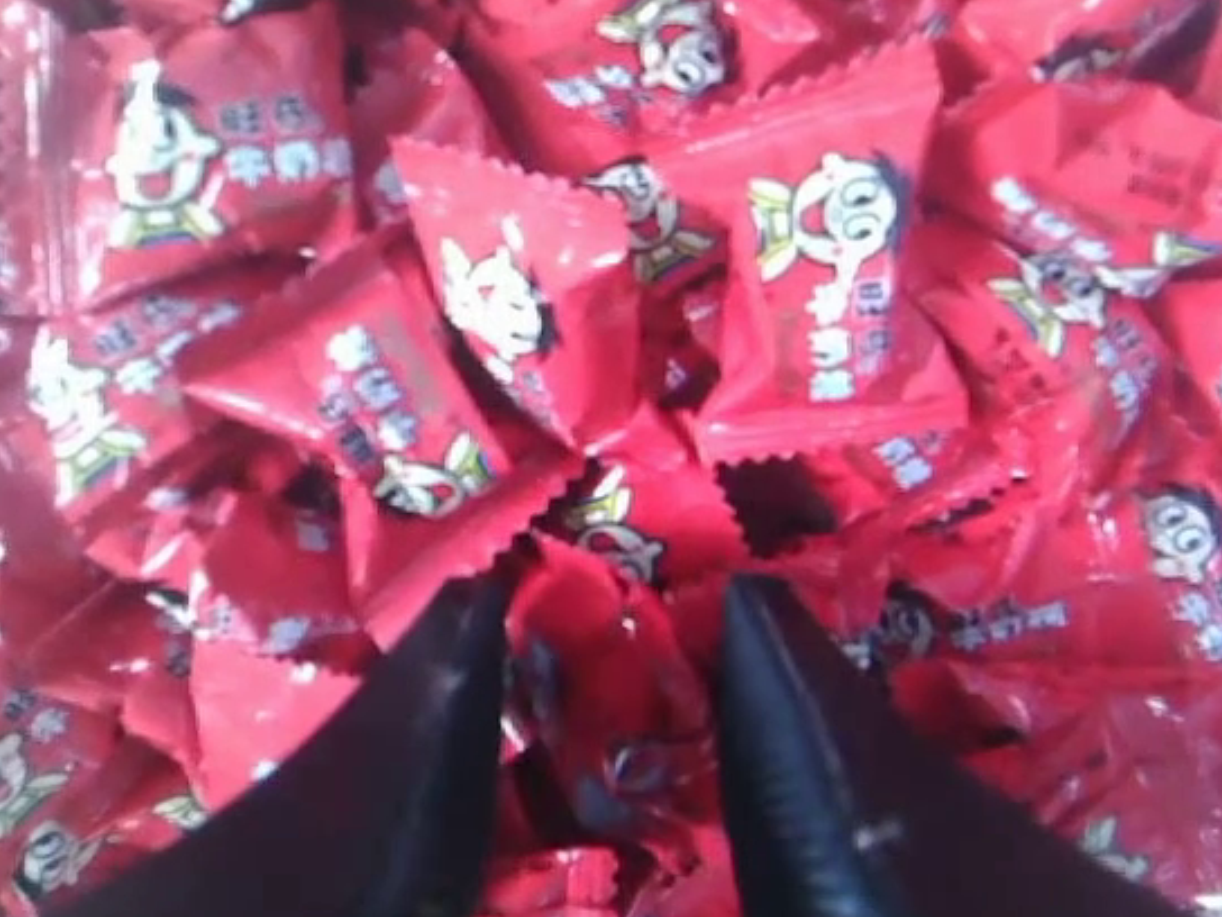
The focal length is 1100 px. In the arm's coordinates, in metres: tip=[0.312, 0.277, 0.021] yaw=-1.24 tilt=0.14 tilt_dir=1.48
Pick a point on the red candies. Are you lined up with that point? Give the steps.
Red candies: at (825, 297)
Spot straight below the gripper: (623, 610)
Gap right in the image ≈ 0.020 m
Gap up in the image ≈ 0.040 m
Image right, in the arm's axes = (cos(yaw), sin(yaw)) = (cos(-1.24), sin(-1.24)) = (0.325, -0.946)
Image up, in the arm's axes = (-sin(yaw), cos(yaw)) = (0.946, 0.325)
Move = gap right × image right + gap up × image up = 0.020 × (0.325, -0.946) + 0.040 × (0.946, 0.325) = (0.044, -0.006) m
Target = tip + move = (0.312, 0.277) + (0.044, -0.006) = (0.356, 0.271) m
Distance to move = √(0.044² + (-0.006)²) = 0.044 m
Lined up (within 0.02 m)? 0.044 ≥ 0.02, so no
